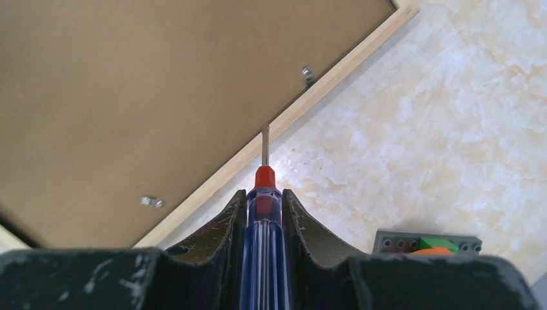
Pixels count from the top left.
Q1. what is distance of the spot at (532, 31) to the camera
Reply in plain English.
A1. 28.8 centimetres.

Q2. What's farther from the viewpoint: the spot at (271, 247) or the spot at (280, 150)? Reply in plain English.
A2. The spot at (280, 150) is further away.

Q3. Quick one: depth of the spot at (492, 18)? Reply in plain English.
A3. Its depth is about 28.1 centimetres.

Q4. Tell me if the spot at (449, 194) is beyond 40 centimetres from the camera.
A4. no

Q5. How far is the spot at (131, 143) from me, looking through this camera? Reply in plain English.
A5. Somewhere near 26.3 centimetres.

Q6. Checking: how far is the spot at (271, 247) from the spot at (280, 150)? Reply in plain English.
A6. About 17.6 centimetres.

